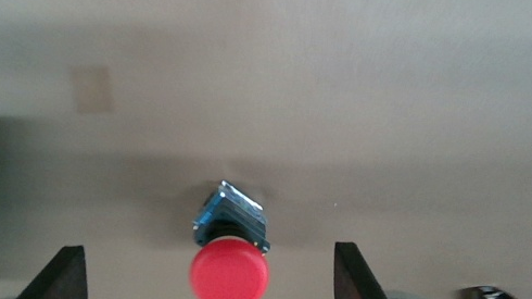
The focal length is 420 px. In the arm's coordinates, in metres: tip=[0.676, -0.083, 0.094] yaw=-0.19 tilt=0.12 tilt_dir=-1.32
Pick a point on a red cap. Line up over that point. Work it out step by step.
Red cap: pixel (229, 276)
Spot straight below the gripper: (214, 160)
Error right in the picture ≈ 0.007 m
Error up in the picture ≈ -0.031 m
Picture right, in the arm's axes = (cos(yaw), sin(yaw)) = (cos(-0.19), sin(-0.19)) = (0.982, -0.189)
Picture up, in the arm's axes = (-sin(yaw), cos(yaw)) = (0.189, 0.982)
Move = error right × picture right + error up × picture up = 0.007 × (0.982, -0.189) + (-0.031) × (0.189, 0.982) = (0.001, -0.032) m
New position = tip + move = (0.676, -0.083) + (0.001, -0.032) = (0.677, -0.115) m
Distance to move = √(0.001² + (-0.032)²) = 0.032 m
Lined up before moving (within 0.02 m)? 0.032 ≥ 0.02, so no
